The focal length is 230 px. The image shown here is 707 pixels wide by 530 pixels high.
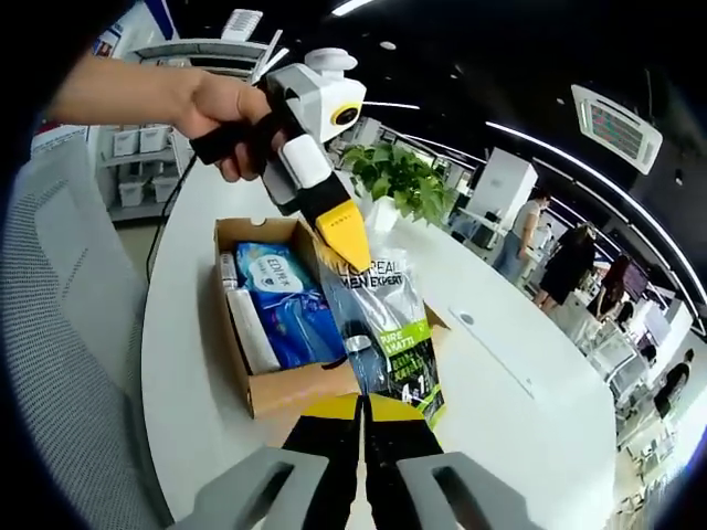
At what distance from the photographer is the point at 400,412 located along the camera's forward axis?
0.279 ft

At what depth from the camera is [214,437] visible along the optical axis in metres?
0.16

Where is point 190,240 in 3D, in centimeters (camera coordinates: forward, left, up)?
(38.8, 36.0, 9.4)

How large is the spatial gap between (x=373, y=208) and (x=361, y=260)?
627 millimetres

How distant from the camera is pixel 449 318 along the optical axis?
1.572 ft

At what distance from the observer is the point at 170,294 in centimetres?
26.9

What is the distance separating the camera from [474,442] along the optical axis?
240 millimetres

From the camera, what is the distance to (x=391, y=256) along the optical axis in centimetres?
17.0

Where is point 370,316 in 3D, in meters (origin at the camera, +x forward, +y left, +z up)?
(0.153, -0.006, -0.021)

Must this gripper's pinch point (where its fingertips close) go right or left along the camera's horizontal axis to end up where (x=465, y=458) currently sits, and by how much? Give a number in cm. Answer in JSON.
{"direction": "right", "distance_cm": 2.0}

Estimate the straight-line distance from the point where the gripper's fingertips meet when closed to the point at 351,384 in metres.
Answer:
0.14

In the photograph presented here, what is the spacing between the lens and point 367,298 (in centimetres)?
15.6

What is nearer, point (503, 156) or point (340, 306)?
point (340, 306)

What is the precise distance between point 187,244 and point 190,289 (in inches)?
5.93

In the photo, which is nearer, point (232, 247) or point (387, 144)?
point (232, 247)

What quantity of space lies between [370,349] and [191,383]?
0.21 metres

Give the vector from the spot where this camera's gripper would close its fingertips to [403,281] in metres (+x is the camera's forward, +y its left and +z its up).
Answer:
(0.042, -0.019, 0.058)

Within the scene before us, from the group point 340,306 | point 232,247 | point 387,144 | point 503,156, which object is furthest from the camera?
point 503,156

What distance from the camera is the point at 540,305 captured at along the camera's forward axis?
2155 mm

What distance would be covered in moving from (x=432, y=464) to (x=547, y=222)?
6877 millimetres

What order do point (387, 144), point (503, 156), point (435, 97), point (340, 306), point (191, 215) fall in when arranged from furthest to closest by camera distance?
1. point (503, 156)
2. point (435, 97)
3. point (387, 144)
4. point (191, 215)
5. point (340, 306)

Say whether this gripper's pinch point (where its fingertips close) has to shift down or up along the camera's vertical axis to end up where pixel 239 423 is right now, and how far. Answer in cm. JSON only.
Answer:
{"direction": "down", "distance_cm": 8.5}

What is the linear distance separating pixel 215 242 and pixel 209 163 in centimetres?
16.5

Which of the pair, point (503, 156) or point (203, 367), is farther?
point (503, 156)

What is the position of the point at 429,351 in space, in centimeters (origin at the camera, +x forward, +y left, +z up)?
(17.0, -5.2, -5.2)

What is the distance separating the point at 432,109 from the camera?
396.1cm

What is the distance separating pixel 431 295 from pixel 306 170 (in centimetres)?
46.6
